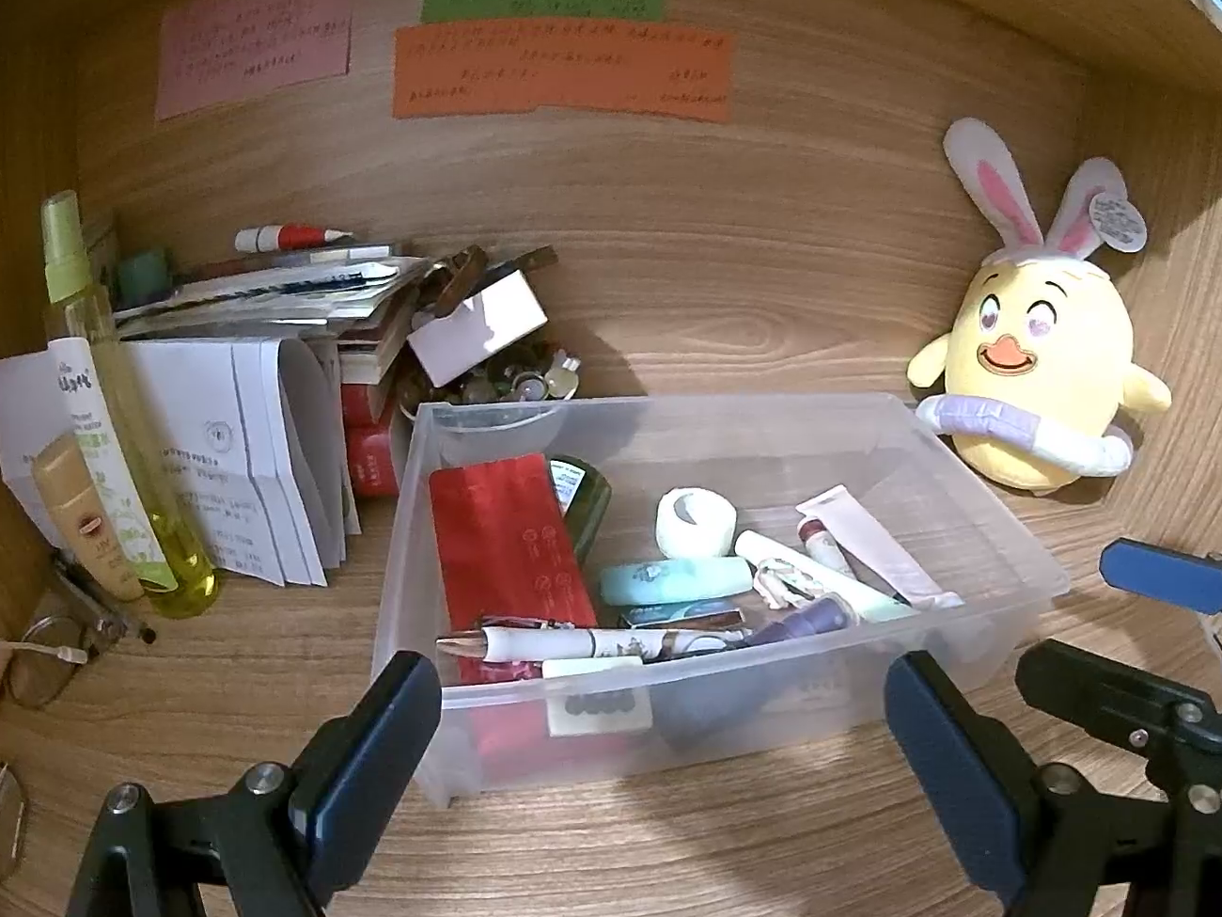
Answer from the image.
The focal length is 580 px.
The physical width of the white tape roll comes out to 3.9 centimetres.
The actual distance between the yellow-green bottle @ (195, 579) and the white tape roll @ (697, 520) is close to 27.4 centimetres.
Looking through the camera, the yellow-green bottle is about 22.6 centimetres away.
